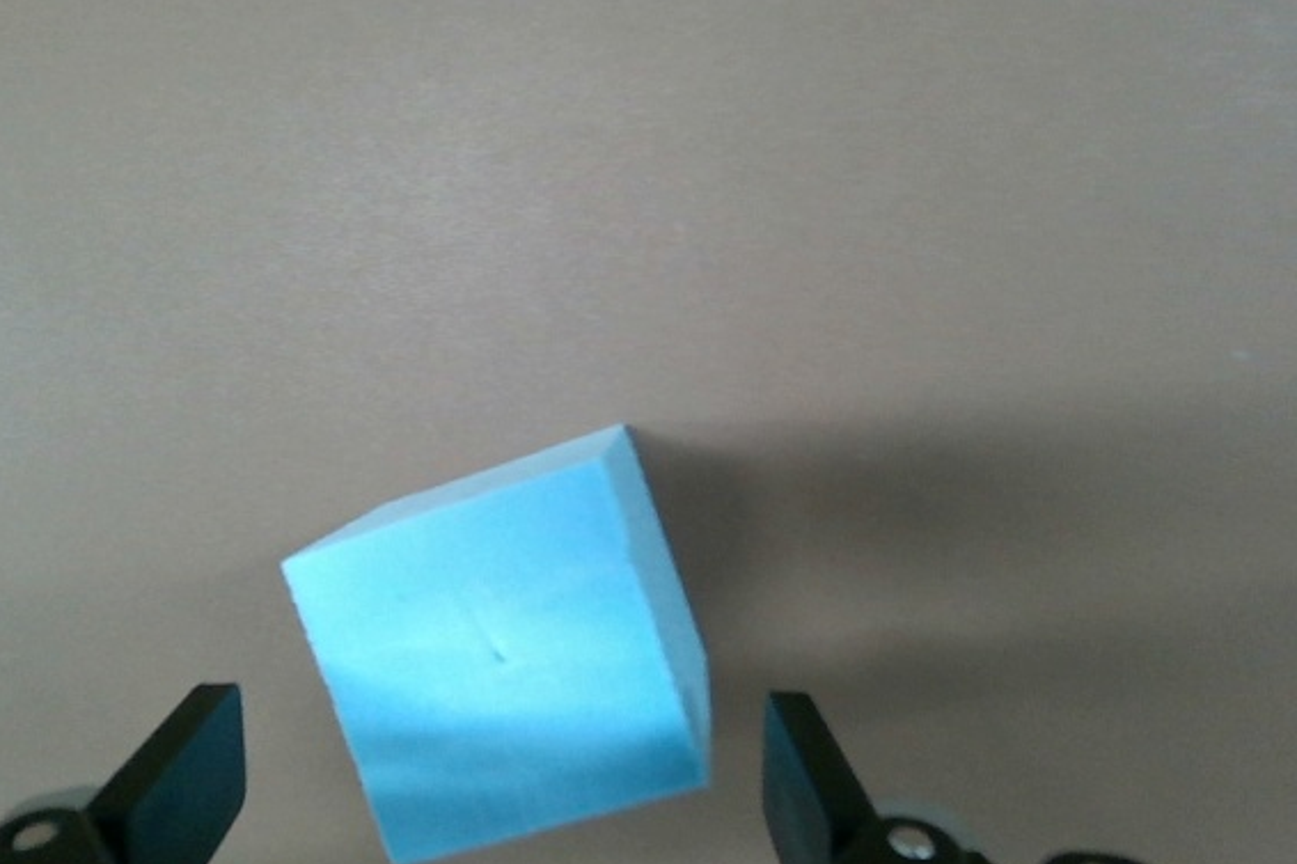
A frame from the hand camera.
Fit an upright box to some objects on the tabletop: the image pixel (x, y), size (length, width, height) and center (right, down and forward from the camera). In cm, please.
light blue cube: [514, 649]; [6.3, 6.0, 6.4]; [-2.5, 3.6, 18.3] cm

